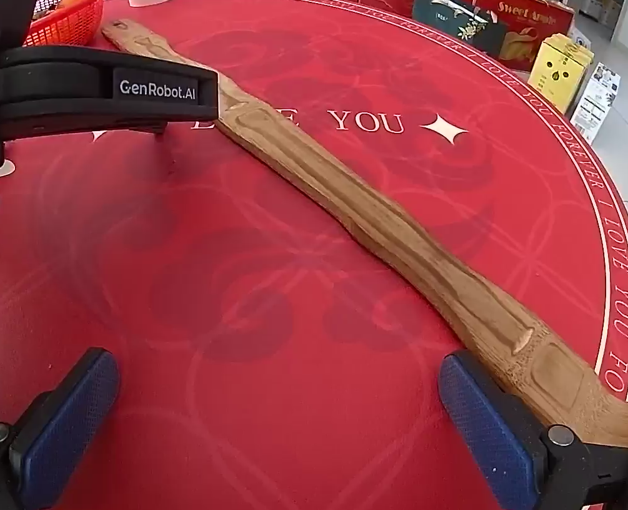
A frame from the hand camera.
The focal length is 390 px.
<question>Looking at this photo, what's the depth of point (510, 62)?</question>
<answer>120.9 centimetres.</answer>
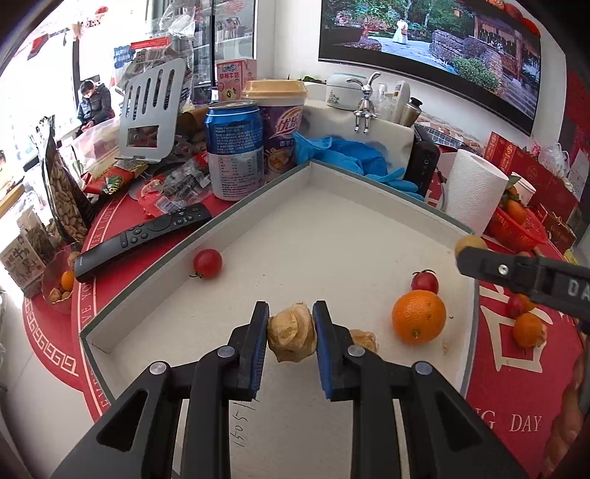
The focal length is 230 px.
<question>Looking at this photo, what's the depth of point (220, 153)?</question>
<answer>20.6 centimetres.</answer>
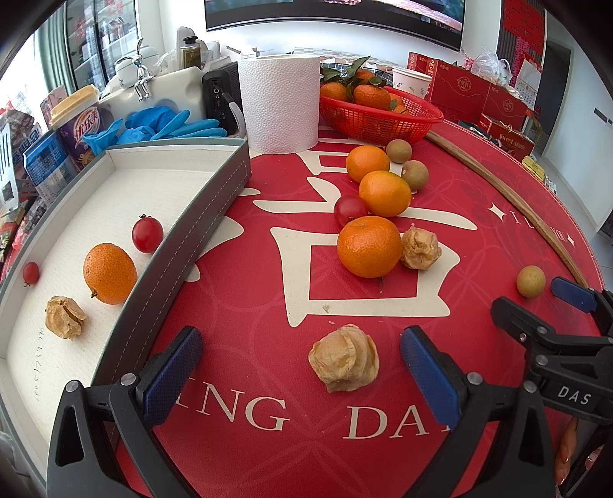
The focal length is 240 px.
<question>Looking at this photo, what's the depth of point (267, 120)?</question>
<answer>18.7 centimetres.</answer>
